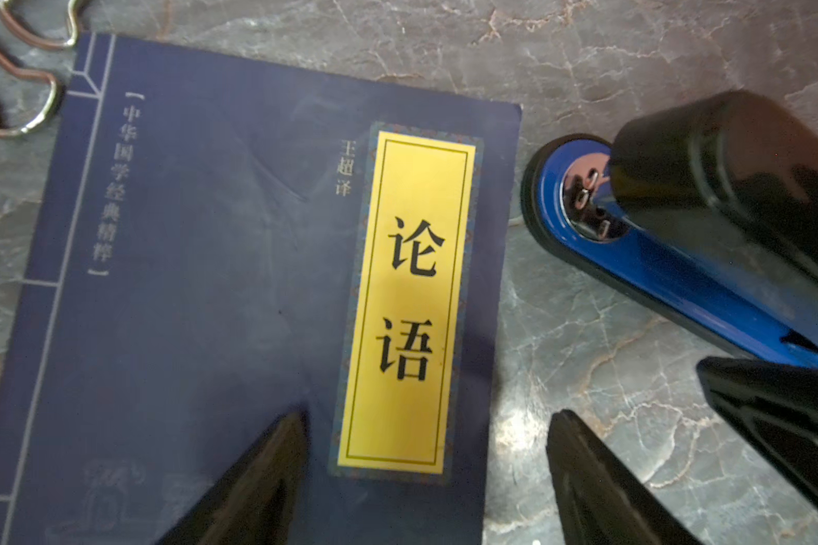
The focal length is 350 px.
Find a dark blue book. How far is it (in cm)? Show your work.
Position in the image: (251, 282)
Edges: (23, 288), (495, 332)
Apparent size = sqrt((495 - 23)**2 + (332 - 288)**2) = 474 px
Actual size ~ 13.5 cm
Distance = focal length * actual size / apparent size = 350 * 13.5 / 474 = 10.0 cm
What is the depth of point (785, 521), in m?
0.13
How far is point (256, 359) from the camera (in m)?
0.10
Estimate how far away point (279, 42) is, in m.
0.12
